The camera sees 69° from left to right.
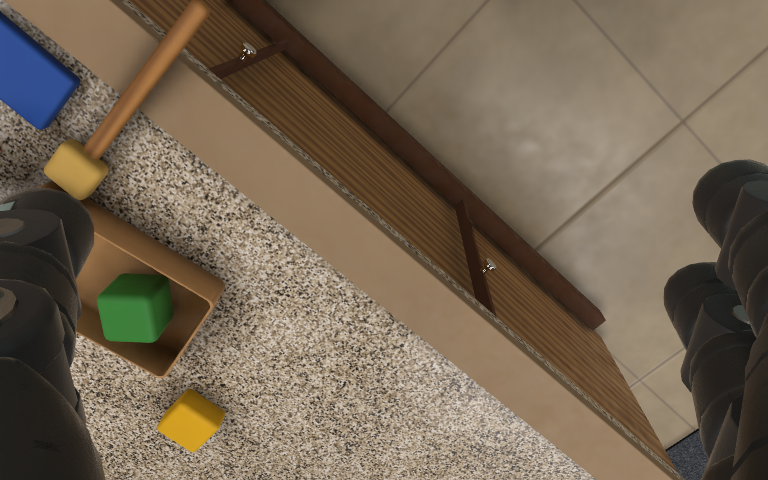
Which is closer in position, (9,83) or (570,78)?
(9,83)

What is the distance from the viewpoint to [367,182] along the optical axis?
1.139 meters

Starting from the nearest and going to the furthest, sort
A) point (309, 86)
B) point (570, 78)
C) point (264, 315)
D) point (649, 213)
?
point (264, 315)
point (309, 86)
point (570, 78)
point (649, 213)

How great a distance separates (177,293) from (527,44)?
1132 millimetres

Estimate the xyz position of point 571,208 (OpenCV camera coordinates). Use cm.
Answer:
(53.8, -9.0, 160.0)

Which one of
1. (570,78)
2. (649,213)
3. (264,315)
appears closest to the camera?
(264,315)

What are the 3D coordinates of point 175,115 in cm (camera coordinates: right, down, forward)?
(-21.1, -12.6, 56.5)

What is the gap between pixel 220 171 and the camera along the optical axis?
58.7cm

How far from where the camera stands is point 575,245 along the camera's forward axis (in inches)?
64.81

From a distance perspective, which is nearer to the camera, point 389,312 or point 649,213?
point 389,312

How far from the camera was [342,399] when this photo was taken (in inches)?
28.16

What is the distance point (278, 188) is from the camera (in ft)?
1.943

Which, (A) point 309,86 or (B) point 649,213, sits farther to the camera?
(B) point 649,213

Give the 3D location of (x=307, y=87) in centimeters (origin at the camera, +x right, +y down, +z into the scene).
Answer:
(-18.4, -36.7, 134.1)

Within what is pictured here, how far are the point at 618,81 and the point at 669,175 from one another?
31.2 cm

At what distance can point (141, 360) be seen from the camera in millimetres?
652

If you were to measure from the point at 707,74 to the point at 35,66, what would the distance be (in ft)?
4.920

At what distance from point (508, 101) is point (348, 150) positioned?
0.525 metres

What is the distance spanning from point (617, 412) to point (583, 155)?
2.235 feet

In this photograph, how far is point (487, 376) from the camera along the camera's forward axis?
680mm

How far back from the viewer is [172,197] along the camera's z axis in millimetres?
612

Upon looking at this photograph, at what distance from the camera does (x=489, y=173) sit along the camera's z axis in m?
1.567

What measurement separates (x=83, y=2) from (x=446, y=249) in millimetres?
836
